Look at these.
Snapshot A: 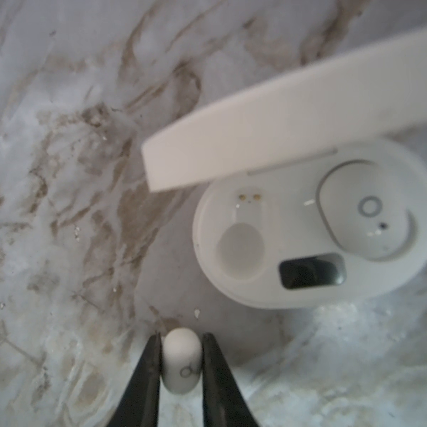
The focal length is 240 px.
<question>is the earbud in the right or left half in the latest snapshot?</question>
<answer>right</answer>
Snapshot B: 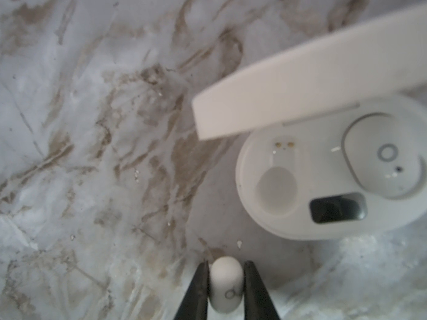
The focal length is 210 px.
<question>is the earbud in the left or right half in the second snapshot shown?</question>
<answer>right</answer>
